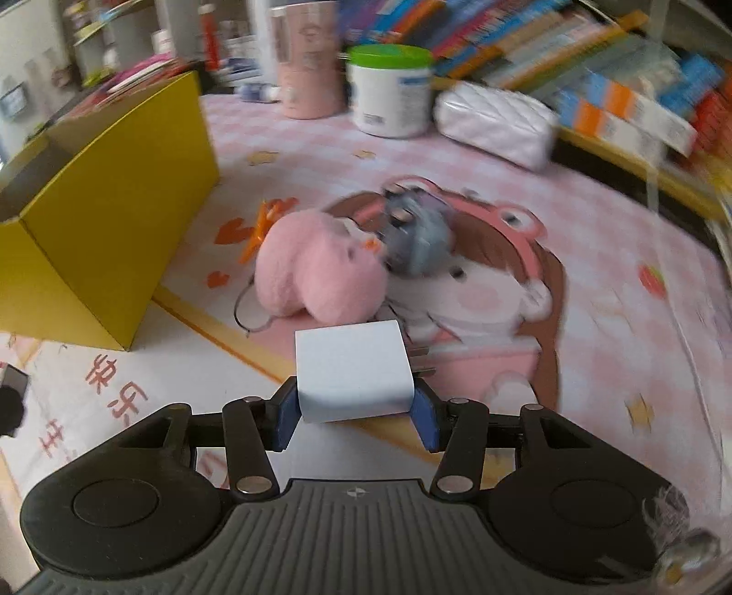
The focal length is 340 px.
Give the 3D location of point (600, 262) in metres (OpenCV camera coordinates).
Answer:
(0.203, -0.034, 0.225)

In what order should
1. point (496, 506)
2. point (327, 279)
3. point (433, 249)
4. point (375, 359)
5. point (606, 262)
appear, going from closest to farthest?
point (496, 506)
point (375, 359)
point (327, 279)
point (433, 249)
point (606, 262)

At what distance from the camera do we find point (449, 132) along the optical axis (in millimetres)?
325

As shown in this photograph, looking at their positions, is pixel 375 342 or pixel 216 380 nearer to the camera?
pixel 375 342

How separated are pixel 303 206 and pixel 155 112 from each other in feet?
0.477

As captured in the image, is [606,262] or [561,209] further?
[561,209]

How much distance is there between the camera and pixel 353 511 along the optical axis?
0.049 meters

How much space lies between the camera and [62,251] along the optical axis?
0.129 m

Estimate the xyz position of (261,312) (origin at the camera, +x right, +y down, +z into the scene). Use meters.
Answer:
(-0.057, 0.005, 0.207)

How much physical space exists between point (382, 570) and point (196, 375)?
0.565 ft

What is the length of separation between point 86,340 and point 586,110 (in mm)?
534

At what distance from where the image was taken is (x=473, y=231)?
0.247 m

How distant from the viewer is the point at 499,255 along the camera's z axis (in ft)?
0.759

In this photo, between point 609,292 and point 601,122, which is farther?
point 601,122

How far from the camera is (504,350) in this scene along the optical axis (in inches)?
7.23

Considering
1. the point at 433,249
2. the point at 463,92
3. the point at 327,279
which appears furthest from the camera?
the point at 463,92

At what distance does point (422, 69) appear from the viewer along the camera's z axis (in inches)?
11.38

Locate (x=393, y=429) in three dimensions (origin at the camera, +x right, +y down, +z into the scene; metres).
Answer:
(0.020, 0.061, 0.160)

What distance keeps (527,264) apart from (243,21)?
0.844 metres

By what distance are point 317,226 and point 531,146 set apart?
0.246 metres

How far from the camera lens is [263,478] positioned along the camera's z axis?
5.7 cm

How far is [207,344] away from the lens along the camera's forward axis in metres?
0.194

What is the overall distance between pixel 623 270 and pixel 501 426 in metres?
0.238
